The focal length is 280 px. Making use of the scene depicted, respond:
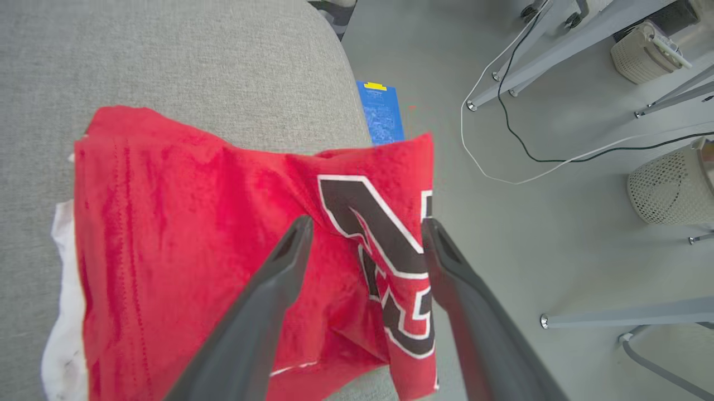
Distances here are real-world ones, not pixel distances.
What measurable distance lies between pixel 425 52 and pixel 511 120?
45.0 centimetres

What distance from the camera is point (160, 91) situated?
0.622 ft

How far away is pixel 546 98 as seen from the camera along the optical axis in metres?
1.211

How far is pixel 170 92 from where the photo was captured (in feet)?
0.631

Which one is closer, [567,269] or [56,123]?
[56,123]

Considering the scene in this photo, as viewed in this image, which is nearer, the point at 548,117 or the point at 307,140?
the point at 307,140

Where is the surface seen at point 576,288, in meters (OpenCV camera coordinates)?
(0.816, 0.327, 0.987)

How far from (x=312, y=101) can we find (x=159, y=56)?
0.389ft

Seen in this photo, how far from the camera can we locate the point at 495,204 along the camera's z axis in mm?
960

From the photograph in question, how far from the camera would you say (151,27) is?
202mm

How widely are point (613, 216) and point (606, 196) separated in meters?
0.087

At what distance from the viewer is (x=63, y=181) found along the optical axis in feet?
0.494

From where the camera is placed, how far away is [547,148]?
1.144 metres

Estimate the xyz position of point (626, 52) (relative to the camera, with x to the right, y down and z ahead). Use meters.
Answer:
(1.531, -0.833, 1.462)

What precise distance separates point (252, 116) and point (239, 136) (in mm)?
21

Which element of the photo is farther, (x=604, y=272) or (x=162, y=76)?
(x=604, y=272)

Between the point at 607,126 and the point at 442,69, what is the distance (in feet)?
3.075

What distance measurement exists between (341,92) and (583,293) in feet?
3.939

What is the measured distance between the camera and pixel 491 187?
98.3 centimetres

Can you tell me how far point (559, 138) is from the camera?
46.84 inches

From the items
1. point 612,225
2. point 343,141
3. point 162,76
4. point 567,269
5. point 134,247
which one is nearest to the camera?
point 134,247

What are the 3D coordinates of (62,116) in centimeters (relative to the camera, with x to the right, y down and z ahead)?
(-17.9, -5.1, 15.9)

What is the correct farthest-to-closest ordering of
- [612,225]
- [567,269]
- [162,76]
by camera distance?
1. [612,225]
2. [567,269]
3. [162,76]
